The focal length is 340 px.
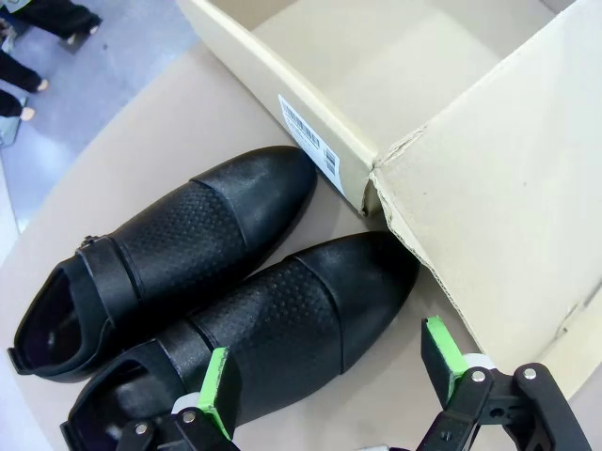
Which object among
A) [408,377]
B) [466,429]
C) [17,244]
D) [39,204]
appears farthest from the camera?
[39,204]

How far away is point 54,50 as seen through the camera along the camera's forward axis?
1474mm

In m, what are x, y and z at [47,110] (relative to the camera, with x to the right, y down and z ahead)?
(-1.476, -0.755, 1.413)

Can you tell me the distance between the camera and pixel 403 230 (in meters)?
0.13

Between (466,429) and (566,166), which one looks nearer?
(466,429)

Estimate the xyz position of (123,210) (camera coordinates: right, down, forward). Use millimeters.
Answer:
(-169, -30, 279)

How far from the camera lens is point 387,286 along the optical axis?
21.3 centimetres

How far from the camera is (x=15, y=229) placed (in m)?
1.36

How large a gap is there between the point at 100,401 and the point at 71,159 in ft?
5.36

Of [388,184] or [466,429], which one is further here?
[388,184]

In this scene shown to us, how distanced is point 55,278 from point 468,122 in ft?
0.86

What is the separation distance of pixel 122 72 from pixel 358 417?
1752 mm

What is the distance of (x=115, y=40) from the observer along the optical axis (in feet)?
4.53

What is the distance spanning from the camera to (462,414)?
7.0cm

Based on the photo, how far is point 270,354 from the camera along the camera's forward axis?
19.2cm

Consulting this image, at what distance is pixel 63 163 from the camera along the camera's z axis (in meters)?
1.34

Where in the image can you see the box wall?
[315,141]

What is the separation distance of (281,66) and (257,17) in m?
0.19
